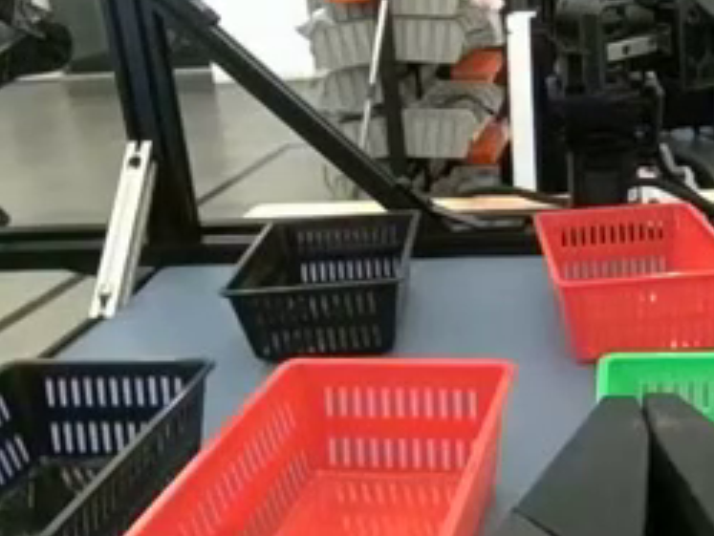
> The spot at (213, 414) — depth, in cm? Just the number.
54.3
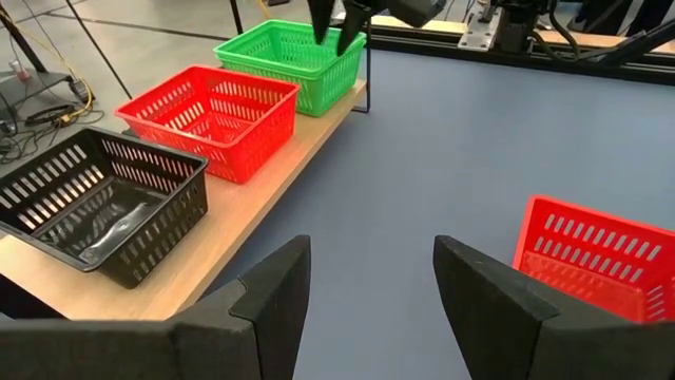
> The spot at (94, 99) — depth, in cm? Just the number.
248.7
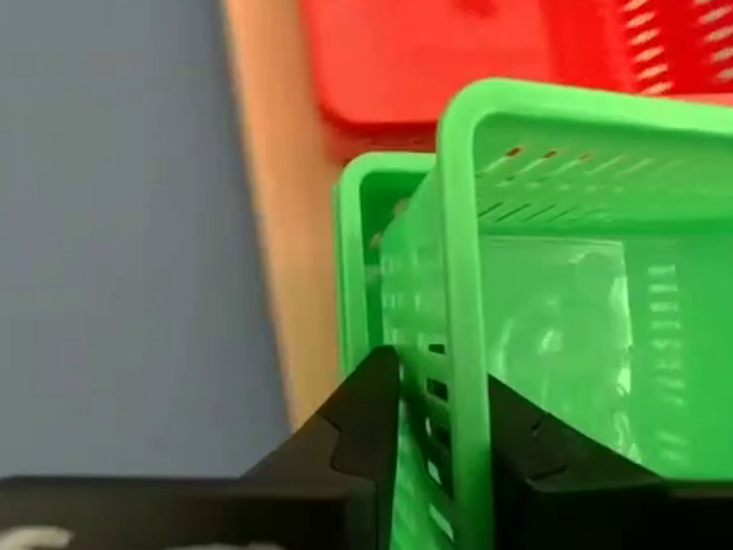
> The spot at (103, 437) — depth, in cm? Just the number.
18.9
